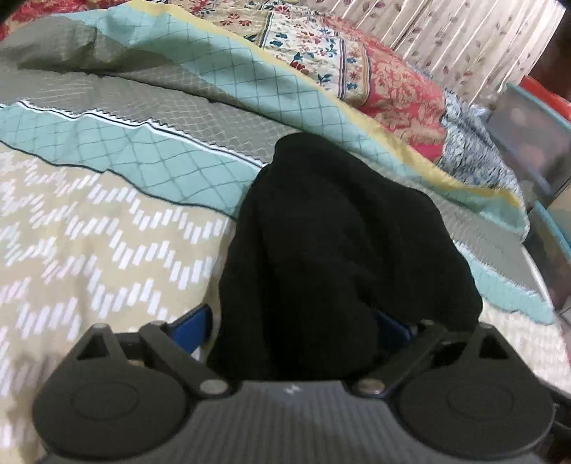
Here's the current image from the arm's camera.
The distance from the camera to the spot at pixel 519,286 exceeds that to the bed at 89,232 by 25.0 centimetres.
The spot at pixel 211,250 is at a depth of 16.8 centimetres.
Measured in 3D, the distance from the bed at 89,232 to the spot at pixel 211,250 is 8.3 centimetres.
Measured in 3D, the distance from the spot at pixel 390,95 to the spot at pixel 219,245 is 38.0 centimetres.
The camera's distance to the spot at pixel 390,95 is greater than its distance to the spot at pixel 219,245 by 19.4 centimetres.
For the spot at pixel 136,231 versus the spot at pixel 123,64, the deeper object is the spot at pixel 123,64.
